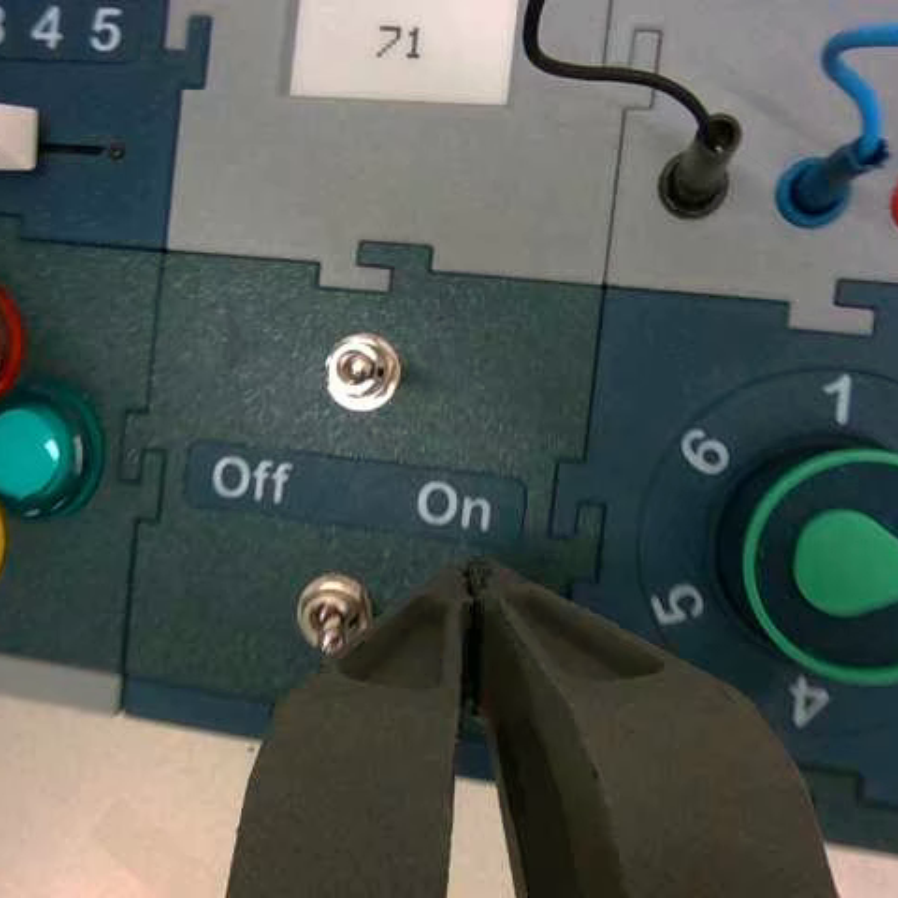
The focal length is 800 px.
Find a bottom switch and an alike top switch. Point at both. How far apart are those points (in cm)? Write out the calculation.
Bottom switch: at (333, 614), depth ≈ 17.5 cm
Alike top switch: at (362, 375), depth ≈ 17.4 cm
Gap in the image plane ≈ 5.3 cm
Depth gap = 17.5 - 17.4 = 0.1 cm
Distance = sqrt(gap in the image plane^2 + depth gap^2) = sqrt(5.3^2 + 0.1^2) = 5.3 cm
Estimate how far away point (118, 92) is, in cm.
18.4
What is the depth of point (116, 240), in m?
0.185
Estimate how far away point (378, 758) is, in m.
0.073
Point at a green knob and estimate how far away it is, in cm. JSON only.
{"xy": [874, 567], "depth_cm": 14.1}
